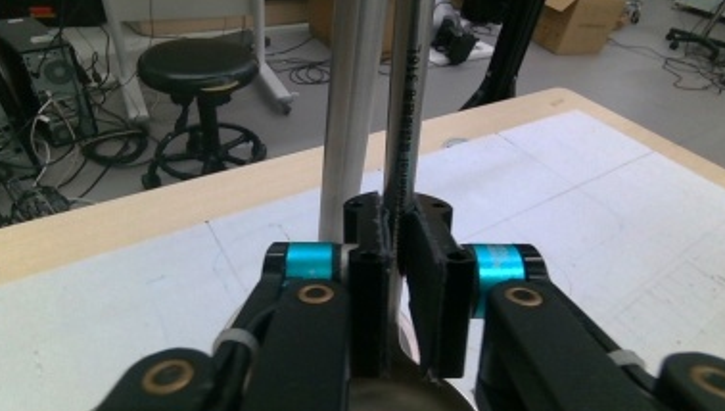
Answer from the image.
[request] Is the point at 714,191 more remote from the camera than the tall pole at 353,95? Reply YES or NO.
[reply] YES.
